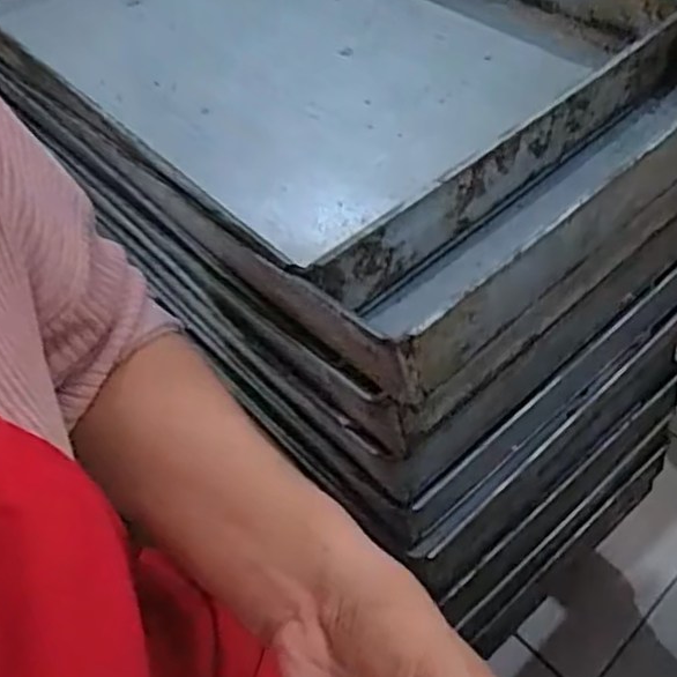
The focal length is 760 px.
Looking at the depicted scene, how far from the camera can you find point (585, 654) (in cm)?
101.2

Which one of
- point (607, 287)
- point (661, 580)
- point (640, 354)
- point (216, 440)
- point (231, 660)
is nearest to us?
point (216, 440)

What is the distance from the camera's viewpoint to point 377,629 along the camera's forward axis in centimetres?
27.9

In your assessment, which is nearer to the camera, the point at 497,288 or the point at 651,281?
the point at 497,288

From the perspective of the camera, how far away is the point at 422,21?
0.690 meters

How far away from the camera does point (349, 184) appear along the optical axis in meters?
0.549

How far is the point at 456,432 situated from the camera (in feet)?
1.644

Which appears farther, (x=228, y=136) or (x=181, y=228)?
(x=228, y=136)

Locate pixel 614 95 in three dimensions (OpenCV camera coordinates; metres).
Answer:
(0.189, -0.167, 0.502)

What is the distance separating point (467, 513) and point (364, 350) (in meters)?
0.240

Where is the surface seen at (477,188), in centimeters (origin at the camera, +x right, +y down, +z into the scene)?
(8.6, -9.3, 46.3)

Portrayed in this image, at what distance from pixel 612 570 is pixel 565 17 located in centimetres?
77.8

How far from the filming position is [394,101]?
1.999 feet

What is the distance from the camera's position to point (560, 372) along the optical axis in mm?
567

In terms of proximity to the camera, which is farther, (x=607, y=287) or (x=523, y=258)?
(x=607, y=287)

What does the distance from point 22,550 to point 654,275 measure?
1.630 ft

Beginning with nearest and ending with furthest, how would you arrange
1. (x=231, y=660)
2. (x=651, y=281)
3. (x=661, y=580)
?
1. (x=231, y=660)
2. (x=651, y=281)
3. (x=661, y=580)

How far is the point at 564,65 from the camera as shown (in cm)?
59.5

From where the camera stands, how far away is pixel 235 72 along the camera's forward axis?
66.6cm

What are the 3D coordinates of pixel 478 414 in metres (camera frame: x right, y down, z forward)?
(0.093, 0.050, 0.505)

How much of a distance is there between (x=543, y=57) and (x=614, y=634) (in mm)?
783

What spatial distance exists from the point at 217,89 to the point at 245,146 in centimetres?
8.5

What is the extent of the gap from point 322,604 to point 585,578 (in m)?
0.865
